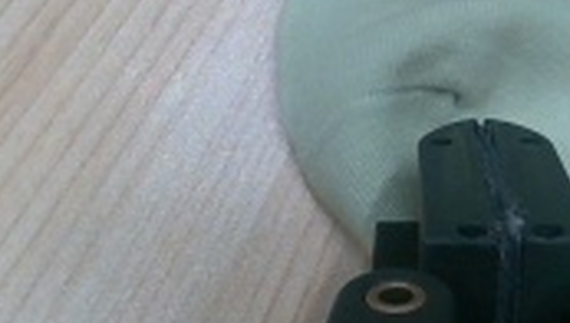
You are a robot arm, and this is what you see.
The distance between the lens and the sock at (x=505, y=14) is 109 mm.
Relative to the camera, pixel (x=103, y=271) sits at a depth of 115 mm.
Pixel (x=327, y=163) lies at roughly 107 mm from the camera.
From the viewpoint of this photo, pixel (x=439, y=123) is 102 mm away.
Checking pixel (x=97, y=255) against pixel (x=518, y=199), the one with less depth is pixel (x=518, y=199).
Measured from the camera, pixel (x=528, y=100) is 103 mm away.
